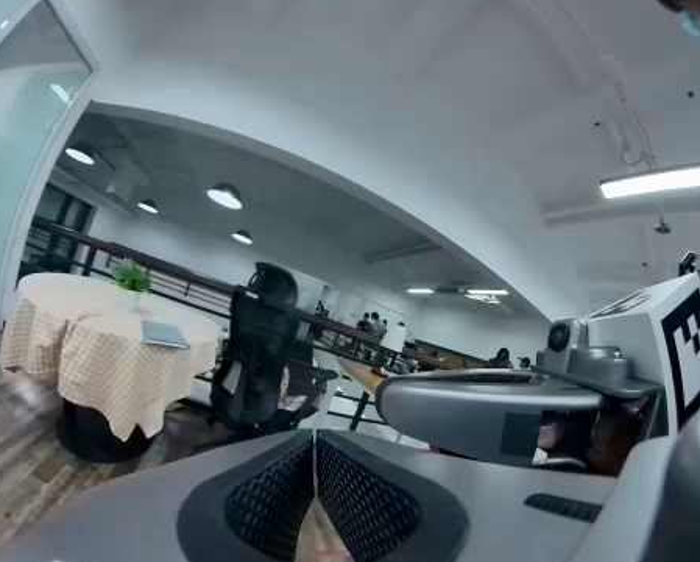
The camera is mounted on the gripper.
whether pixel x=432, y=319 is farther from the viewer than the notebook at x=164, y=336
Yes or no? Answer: Yes
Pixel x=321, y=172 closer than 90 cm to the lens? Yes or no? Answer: No
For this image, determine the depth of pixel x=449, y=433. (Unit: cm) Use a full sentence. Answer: Relative to the camera, pixel x=449, y=433 sits at a depth of 9 cm.
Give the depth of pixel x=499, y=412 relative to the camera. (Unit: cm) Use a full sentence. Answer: From the viewpoint of this photo, pixel x=499, y=412 is 9 cm away.
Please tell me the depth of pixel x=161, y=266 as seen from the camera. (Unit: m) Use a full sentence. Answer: From the lens, pixel x=161, y=266 is about 1.44 m away.
